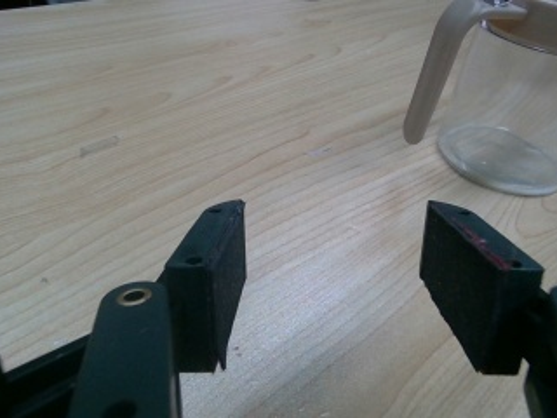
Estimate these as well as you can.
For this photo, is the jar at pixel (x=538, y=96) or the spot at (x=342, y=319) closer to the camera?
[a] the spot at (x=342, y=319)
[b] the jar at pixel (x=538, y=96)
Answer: [a]
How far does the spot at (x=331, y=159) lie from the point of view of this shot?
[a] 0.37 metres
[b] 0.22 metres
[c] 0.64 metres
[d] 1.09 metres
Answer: [b]
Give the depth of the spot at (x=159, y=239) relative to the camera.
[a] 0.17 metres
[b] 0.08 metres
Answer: [a]
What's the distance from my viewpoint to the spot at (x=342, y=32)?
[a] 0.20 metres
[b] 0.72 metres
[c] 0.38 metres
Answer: [c]
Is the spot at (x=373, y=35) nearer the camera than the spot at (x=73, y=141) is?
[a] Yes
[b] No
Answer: [b]
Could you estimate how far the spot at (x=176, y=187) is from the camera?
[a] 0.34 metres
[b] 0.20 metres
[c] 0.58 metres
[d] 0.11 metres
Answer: [b]
